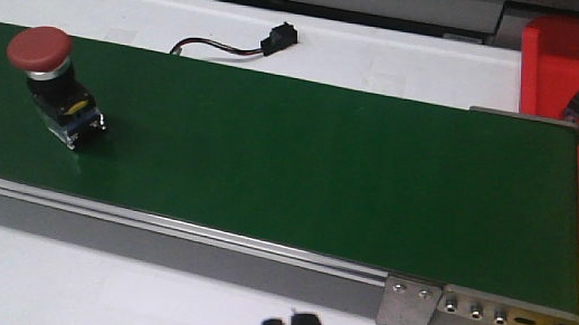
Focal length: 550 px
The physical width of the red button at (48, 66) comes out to 3.7 cm.
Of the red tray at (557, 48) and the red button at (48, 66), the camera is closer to the red button.
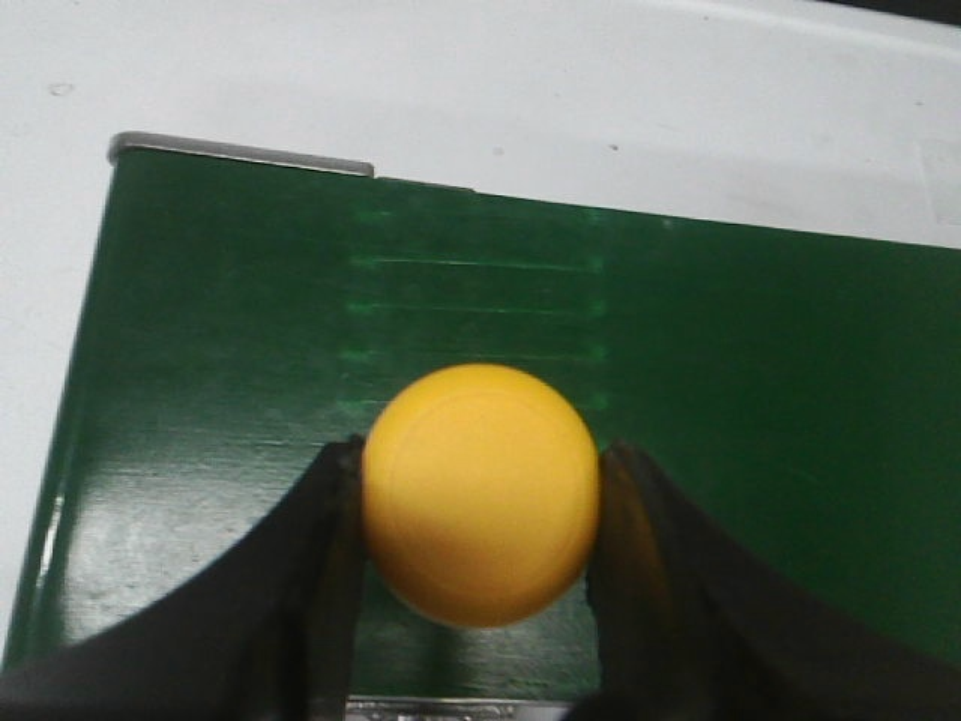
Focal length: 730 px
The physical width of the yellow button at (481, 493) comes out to 3.7 cm.
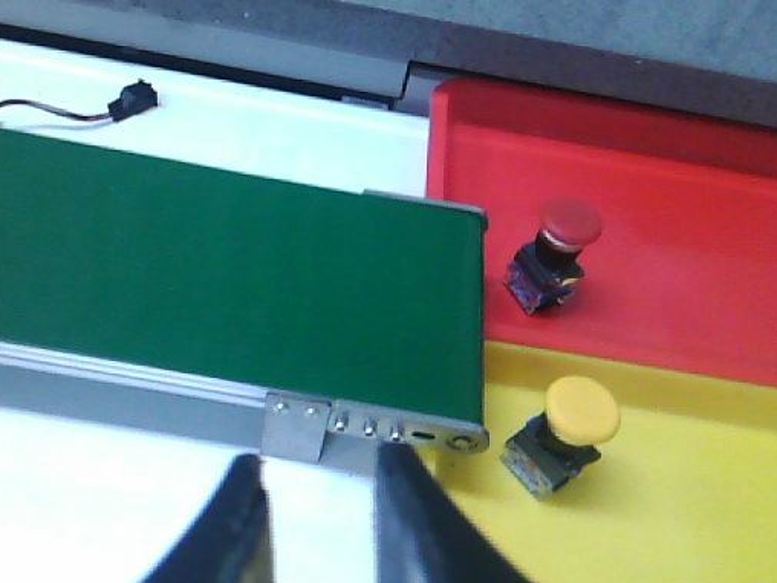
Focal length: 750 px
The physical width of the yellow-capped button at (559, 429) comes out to 3.7 cm.
